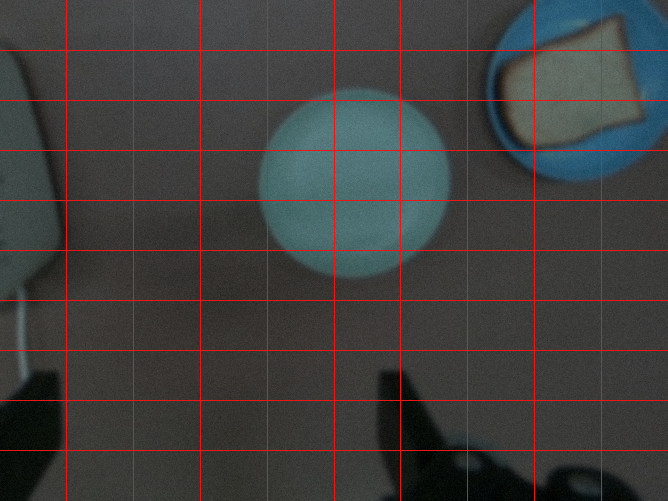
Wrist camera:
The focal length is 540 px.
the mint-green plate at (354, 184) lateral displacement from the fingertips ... right 11.7 cm
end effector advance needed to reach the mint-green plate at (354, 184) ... 42.3 cm
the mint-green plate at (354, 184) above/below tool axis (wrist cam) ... up 1.9 cm
